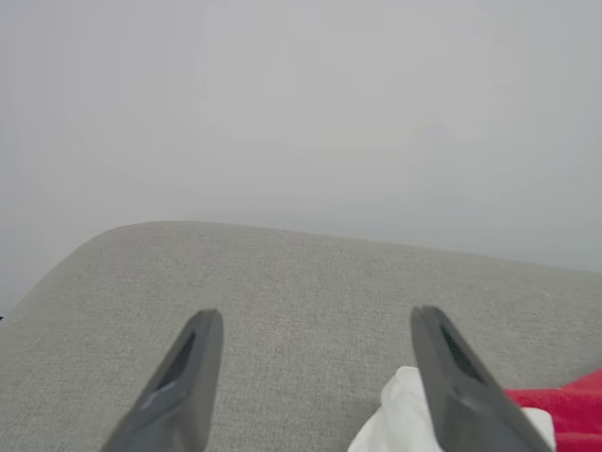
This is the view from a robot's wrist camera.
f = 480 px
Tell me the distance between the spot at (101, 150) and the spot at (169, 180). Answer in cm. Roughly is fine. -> Around 9 cm, point to point.
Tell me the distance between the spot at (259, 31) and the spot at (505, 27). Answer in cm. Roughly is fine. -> Around 25 cm, point to point.
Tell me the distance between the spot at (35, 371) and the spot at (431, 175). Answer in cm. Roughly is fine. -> Around 45 cm, point to point.
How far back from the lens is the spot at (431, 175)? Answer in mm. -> About 566 mm.
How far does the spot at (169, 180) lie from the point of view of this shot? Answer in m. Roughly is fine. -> Maybe 0.61 m.
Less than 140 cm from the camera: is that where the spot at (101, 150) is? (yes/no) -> Yes.
